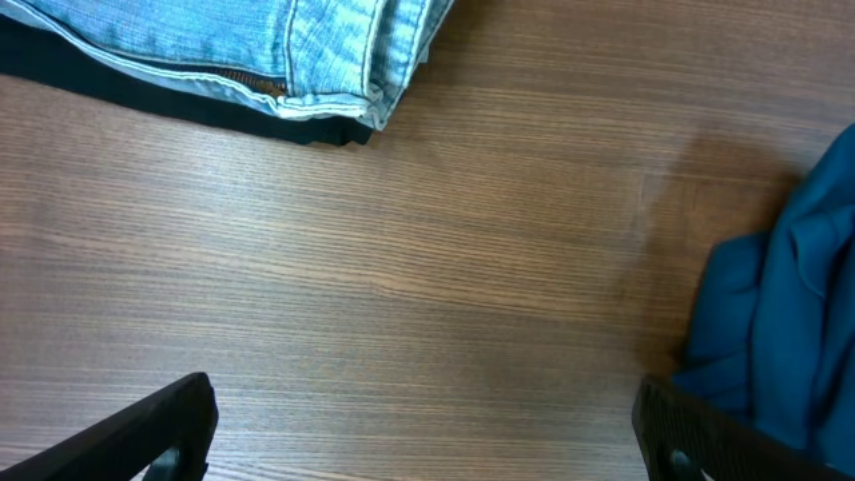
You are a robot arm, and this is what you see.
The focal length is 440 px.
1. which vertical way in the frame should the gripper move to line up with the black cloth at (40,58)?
Up.
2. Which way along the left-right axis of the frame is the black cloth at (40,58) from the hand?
Left.
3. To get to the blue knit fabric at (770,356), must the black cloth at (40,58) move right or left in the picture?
Right.
